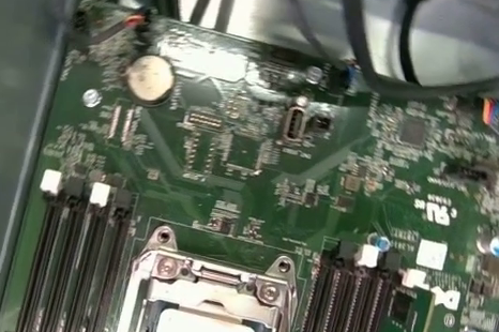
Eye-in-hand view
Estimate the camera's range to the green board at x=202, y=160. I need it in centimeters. 19.3 cm
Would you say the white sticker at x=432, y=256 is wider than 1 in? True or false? false
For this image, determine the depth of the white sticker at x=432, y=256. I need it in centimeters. 19.7 cm
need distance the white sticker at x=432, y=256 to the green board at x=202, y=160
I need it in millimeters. 116 mm
